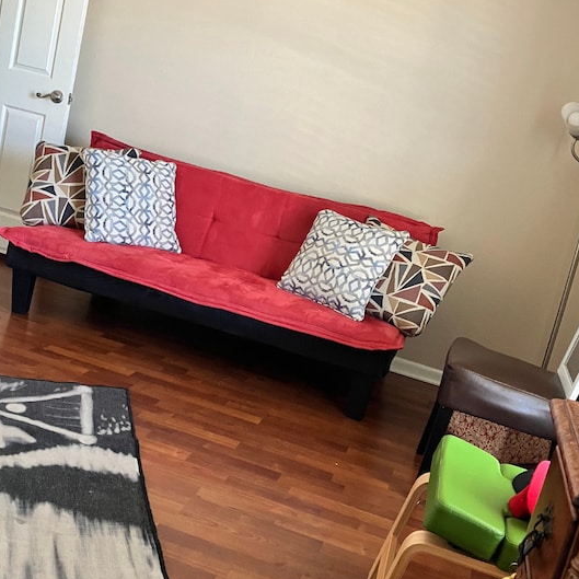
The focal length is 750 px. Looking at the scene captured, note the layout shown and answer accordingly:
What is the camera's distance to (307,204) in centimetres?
368

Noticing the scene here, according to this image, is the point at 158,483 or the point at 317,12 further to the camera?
the point at 317,12

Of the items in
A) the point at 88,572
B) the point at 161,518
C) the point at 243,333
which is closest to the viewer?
the point at 88,572

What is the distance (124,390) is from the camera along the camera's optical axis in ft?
9.11

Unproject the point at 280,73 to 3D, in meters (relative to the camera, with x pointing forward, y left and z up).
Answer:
(3.88, 0.05, 1.12)

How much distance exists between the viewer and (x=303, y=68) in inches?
152

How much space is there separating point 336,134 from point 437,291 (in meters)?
1.08

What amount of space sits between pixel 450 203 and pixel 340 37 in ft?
3.30

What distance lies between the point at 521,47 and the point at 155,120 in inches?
75.6

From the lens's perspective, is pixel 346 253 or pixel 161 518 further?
pixel 346 253

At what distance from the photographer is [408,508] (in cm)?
189

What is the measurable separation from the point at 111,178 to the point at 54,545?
200 centimetres

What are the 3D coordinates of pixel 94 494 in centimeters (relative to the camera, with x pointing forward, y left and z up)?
(201, 52, -55)

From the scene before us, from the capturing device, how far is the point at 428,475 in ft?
5.95

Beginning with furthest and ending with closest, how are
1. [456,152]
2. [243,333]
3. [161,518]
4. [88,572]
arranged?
[456,152], [243,333], [161,518], [88,572]

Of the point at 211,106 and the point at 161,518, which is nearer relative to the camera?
the point at 161,518

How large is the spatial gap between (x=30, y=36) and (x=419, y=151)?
2.13m

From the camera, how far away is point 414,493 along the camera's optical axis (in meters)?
1.87

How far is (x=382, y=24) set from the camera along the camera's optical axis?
3.75m

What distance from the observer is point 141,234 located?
3.48 metres

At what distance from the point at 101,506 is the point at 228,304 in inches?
51.0

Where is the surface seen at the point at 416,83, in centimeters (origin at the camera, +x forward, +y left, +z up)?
(376, -64, 104)

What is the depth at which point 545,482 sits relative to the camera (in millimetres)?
1229
